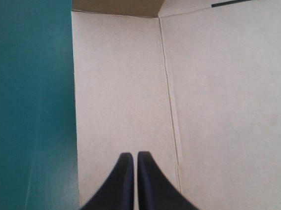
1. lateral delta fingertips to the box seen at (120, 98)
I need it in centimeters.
left: 1.4 centimeters
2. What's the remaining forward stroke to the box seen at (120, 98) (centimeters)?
16.1 centimeters
